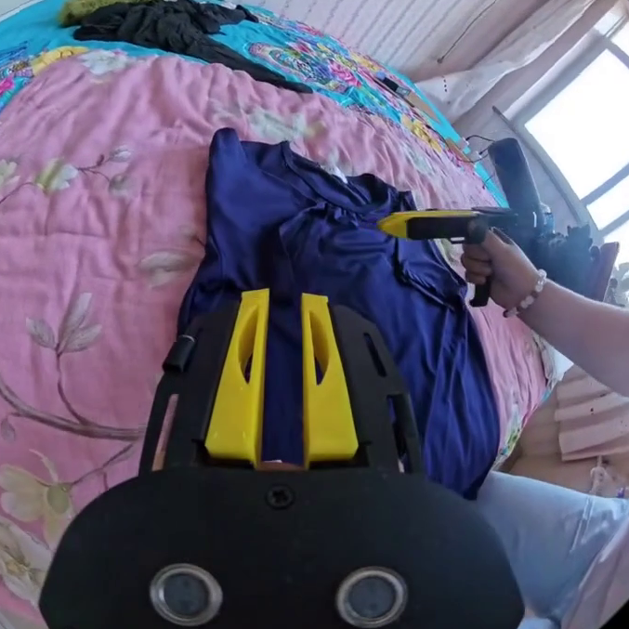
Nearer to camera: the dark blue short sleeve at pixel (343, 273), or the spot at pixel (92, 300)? the spot at pixel (92, 300)
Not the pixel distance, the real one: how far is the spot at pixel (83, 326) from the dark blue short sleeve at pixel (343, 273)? 291 mm
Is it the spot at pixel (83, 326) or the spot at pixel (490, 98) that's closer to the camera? the spot at pixel (83, 326)
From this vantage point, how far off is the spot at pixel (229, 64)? 408 mm
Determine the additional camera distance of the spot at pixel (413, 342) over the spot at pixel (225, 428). 295 mm
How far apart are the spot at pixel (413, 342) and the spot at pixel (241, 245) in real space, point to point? 266 mm
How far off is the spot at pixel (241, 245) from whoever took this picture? 268 mm
